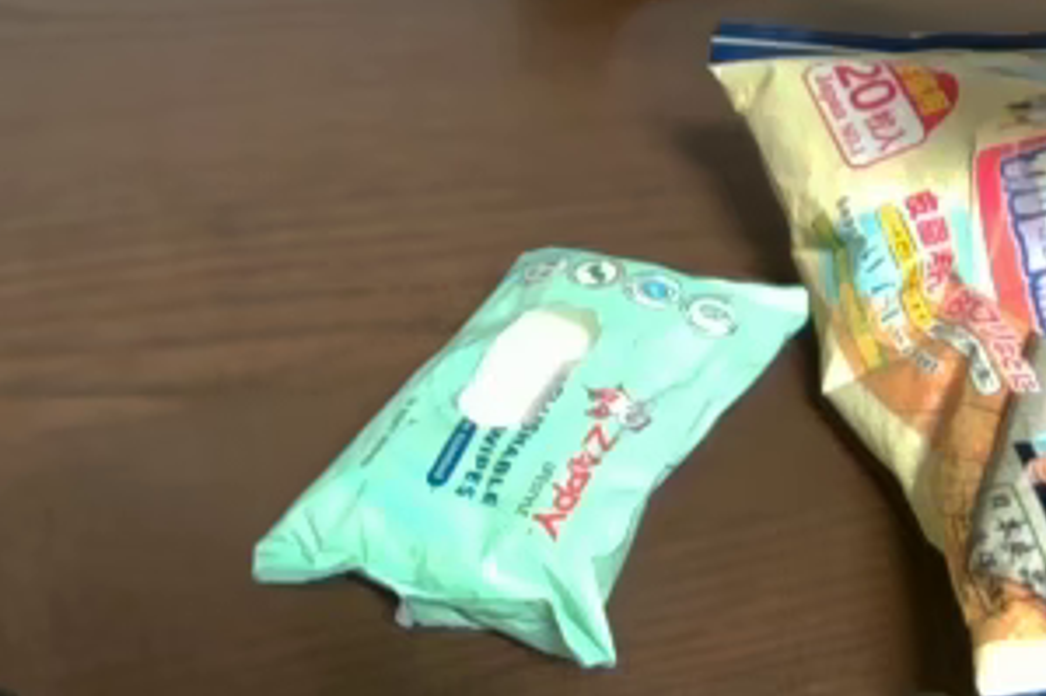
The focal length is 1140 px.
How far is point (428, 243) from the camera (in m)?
0.346
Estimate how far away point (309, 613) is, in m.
0.252
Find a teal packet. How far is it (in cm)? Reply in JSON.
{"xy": [477, 505], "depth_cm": 24.4}
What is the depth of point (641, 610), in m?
0.253
